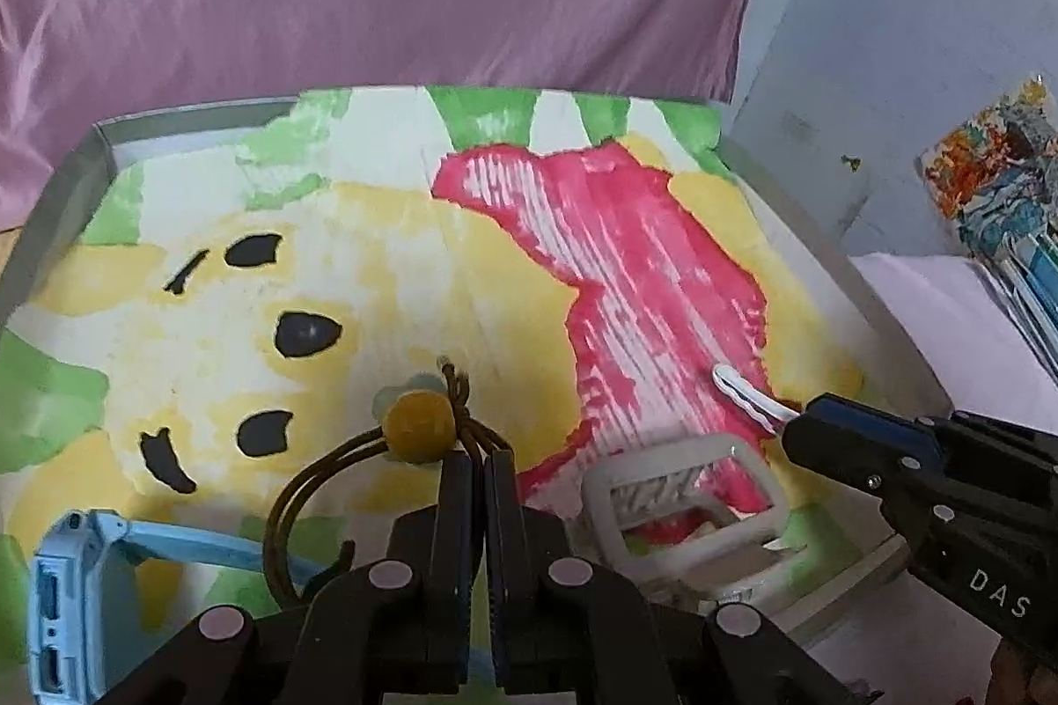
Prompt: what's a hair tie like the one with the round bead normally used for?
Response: tying back hair

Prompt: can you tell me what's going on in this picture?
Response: a black gripper is holding a dark cord hair tie with an amber bead over a shallow box painted with a yellow and red cartoon-like figure, with a second gripper reaching in from the right.

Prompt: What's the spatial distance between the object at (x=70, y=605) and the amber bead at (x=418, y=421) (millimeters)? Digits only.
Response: 88

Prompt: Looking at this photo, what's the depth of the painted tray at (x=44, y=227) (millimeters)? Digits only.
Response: 154

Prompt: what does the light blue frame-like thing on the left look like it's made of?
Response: it looks like it's made of plastic.

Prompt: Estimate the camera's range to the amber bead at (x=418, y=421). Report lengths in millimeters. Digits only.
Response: 122

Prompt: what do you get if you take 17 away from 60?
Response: 43

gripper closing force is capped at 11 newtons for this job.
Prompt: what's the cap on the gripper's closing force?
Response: 11 newtons

